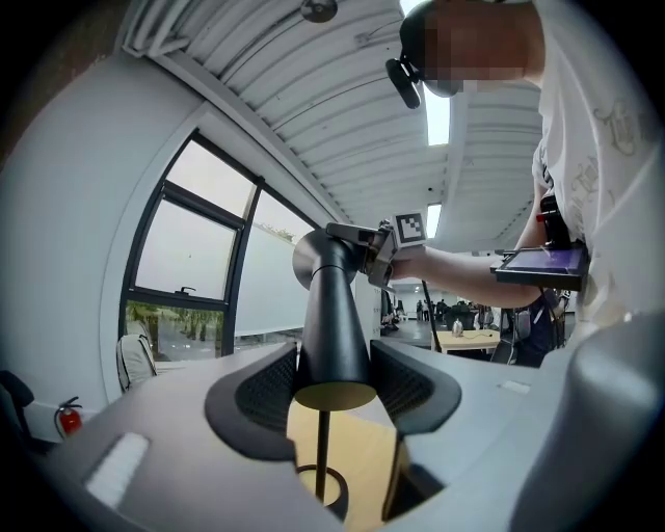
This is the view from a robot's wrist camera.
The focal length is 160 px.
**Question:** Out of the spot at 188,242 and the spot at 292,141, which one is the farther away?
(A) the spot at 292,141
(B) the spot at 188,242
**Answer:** (A) the spot at 292,141

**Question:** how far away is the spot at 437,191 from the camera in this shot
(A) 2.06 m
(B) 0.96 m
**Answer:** (A) 2.06 m

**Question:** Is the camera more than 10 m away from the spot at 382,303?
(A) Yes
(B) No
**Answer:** (B) No

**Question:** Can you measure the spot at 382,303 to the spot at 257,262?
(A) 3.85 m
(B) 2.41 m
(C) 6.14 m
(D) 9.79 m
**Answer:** (A) 3.85 m

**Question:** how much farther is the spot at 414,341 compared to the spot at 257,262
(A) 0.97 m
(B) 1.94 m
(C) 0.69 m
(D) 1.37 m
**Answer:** (B) 1.94 m

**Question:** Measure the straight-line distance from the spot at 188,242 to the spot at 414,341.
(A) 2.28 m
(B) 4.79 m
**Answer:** (B) 4.79 m

